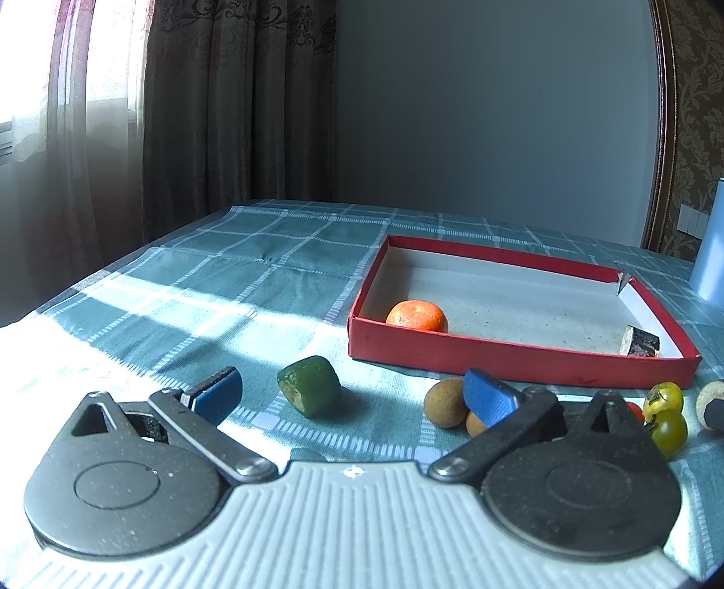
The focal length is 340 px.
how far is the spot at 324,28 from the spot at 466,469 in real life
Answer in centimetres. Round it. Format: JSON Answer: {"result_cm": 149}
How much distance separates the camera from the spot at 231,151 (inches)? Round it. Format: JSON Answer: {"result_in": 33}
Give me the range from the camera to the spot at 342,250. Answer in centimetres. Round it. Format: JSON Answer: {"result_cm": 43}
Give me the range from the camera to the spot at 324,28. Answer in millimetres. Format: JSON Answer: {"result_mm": 1071}
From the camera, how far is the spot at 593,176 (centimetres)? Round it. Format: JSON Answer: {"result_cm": 91}
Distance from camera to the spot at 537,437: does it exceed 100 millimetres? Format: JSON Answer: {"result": false}
